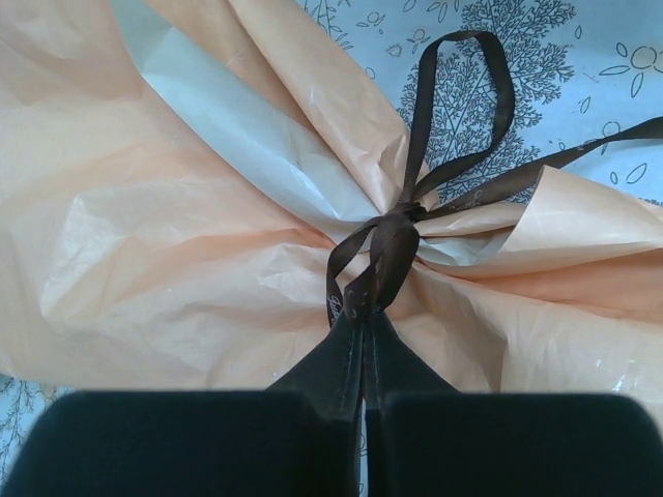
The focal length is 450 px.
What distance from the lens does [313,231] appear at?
184 mm

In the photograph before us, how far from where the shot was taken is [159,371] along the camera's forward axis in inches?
7.64

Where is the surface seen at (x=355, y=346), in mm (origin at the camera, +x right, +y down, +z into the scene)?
(6, 23, 102)

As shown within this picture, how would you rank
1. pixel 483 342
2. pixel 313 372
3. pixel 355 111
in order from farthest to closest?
1. pixel 355 111
2. pixel 483 342
3. pixel 313 372

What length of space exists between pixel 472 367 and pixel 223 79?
0.143 m

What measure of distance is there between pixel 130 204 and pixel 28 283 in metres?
0.060

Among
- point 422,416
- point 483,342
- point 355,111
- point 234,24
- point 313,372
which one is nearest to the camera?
point 422,416

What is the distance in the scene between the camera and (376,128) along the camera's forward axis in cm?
17.0

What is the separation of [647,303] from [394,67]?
6.21 inches

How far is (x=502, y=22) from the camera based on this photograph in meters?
0.196

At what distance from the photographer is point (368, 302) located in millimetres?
141

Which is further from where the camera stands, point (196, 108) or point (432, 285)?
point (196, 108)

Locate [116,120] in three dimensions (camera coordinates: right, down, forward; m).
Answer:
(-0.098, -0.059, 0.214)

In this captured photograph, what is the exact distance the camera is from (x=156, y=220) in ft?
0.654

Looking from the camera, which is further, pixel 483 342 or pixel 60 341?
pixel 60 341

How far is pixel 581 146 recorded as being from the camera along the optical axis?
0.174m

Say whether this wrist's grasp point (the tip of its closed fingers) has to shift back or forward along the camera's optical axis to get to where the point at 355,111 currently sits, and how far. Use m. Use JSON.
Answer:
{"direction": "forward", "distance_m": 0.024}

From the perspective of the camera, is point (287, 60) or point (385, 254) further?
point (287, 60)

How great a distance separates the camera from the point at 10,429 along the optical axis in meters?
0.309

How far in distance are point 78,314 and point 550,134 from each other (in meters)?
0.216

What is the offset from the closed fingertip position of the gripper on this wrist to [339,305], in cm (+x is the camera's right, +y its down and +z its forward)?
(-0.9, 0.0, 1.2)

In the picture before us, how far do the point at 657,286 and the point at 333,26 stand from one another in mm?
199

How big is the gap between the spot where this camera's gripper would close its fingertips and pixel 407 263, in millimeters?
20

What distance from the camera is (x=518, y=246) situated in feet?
0.352

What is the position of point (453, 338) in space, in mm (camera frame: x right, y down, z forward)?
(38, 28, 137)

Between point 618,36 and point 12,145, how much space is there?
0.277 metres

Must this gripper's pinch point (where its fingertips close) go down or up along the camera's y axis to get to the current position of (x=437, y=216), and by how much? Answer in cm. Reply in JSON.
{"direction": "up", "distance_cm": 3.1}
